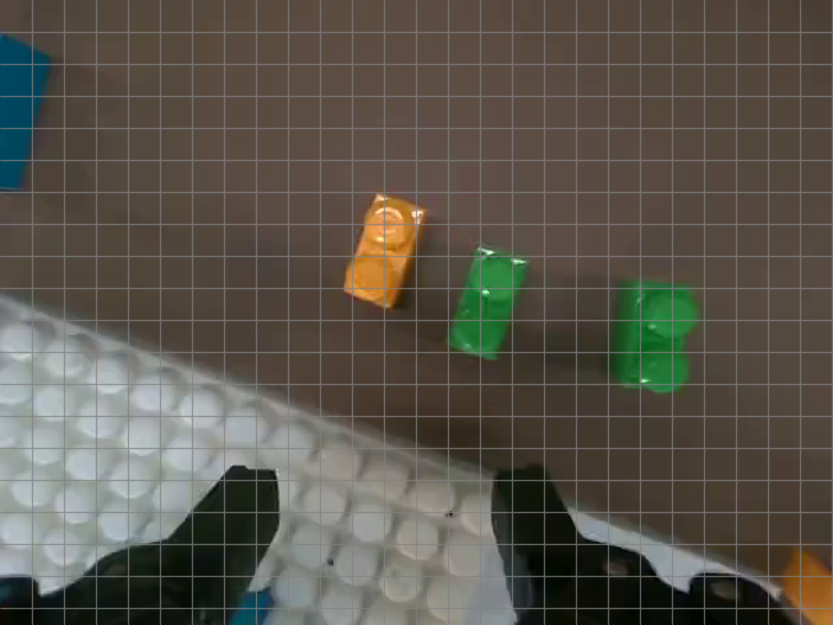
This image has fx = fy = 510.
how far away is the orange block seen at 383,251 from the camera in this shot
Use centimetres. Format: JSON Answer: {"estimate_cm": 29.0}
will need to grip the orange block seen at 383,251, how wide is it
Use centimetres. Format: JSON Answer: {"estimate_cm": 3.4}
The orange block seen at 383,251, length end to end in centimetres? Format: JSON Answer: {"estimate_cm": 5.9}
